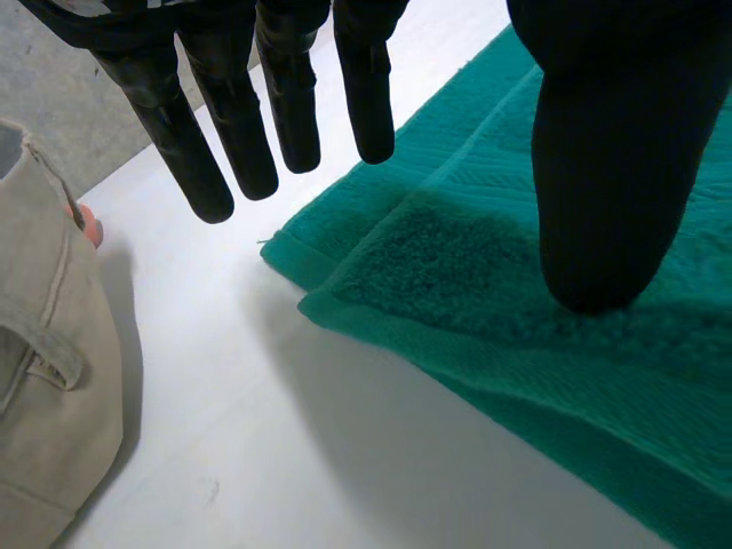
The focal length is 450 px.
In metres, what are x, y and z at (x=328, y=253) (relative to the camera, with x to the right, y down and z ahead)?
(-0.016, -0.011, 0.192)

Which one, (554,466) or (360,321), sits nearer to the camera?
(554,466)

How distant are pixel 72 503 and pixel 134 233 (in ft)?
0.797

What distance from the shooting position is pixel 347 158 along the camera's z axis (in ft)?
0.854

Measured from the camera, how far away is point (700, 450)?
0.282ft

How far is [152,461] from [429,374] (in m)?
0.111

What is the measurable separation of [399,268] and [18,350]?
133mm

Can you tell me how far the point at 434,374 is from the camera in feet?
0.427

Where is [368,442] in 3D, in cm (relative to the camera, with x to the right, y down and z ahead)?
(0.0, 4.6, 12.6)

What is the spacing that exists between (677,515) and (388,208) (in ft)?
0.470

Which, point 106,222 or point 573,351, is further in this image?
point 106,222

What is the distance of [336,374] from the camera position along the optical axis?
14.9 centimetres

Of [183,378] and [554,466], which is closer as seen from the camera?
[554,466]

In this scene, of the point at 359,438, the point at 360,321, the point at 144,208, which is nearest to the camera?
the point at 359,438

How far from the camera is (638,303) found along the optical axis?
107mm

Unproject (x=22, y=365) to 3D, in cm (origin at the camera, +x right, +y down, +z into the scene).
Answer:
(-11.7, 3.0, 15.1)

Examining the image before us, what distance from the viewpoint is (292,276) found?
0.199 meters

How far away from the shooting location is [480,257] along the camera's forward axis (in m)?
0.147

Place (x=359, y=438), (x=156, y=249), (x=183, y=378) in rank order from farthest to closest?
1. (x=156, y=249)
2. (x=183, y=378)
3. (x=359, y=438)

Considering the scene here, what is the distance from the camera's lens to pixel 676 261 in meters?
0.112

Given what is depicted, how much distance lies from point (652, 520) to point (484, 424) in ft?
0.128

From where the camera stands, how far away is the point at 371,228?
18.8 centimetres
